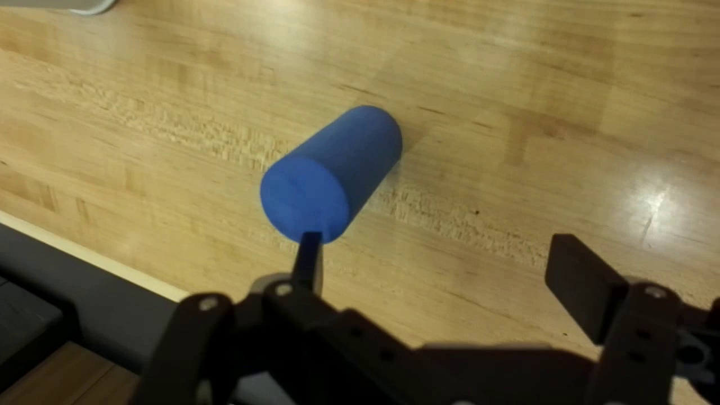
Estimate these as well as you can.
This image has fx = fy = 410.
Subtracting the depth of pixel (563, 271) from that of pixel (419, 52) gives 0.04 m.
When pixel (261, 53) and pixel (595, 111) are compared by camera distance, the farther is pixel (261, 53).
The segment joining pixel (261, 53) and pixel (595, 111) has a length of 0.16 m.
